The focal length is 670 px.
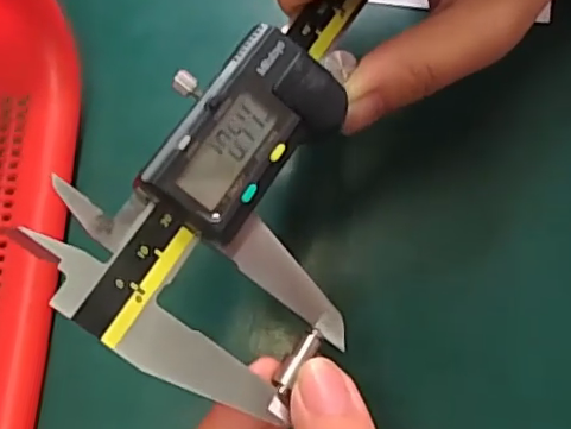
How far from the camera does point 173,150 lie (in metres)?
0.168

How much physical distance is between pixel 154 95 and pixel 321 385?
146 millimetres

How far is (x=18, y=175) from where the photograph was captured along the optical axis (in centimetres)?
24.7

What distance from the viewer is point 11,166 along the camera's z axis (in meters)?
0.248

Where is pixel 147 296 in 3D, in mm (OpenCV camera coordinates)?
(-34, 20, 168)

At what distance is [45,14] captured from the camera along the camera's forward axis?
23.7cm

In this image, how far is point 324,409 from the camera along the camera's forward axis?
0.172 meters

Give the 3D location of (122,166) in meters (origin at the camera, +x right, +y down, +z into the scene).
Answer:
(-0.063, -0.019, 0.258)

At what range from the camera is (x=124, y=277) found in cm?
16.7

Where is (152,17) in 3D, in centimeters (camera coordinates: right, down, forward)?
(-5.6, -8.4, 27.6)

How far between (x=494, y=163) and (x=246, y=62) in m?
0.134

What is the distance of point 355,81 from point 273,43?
0.087 ft

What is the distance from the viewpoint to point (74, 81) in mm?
247

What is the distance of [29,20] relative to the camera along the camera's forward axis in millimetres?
236

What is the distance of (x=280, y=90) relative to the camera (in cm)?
18.2
